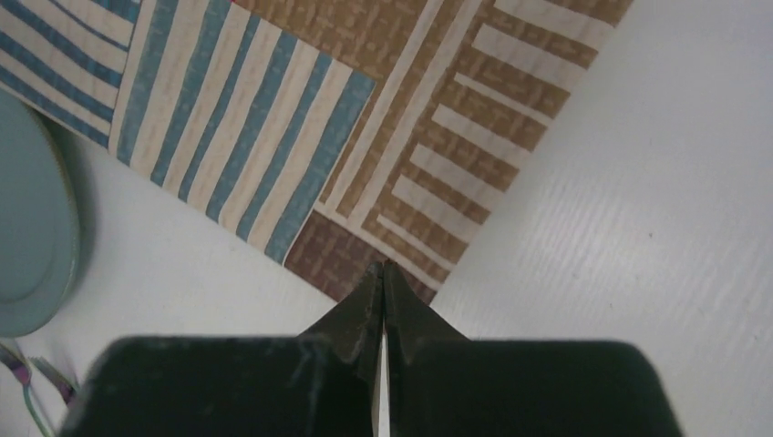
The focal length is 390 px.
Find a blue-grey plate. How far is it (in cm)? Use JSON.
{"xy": [38, 213], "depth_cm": 30.4}
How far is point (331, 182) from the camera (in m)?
0.231
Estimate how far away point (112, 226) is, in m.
0.288
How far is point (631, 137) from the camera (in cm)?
19.0
